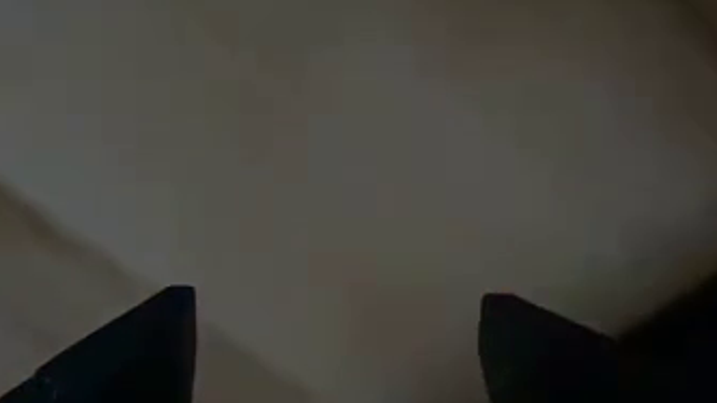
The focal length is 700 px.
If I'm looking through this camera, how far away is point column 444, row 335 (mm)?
189 mm
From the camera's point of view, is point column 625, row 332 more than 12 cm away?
yes
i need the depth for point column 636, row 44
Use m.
0.146 m
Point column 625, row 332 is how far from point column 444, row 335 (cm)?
4.5 cm
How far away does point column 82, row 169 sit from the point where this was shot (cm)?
16.5 cm
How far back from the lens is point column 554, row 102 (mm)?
153 mm
